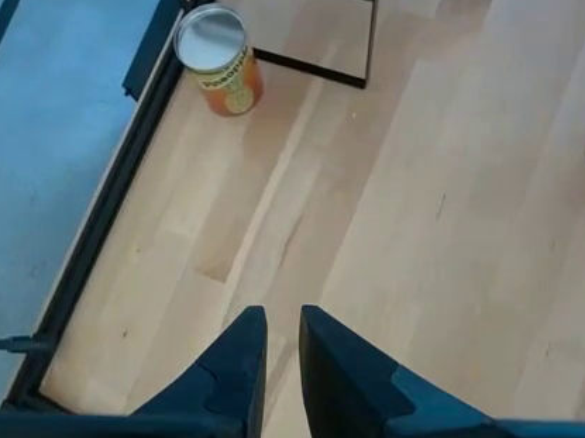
claw tip to the can near (214, 52) distance (cm) = 36.4
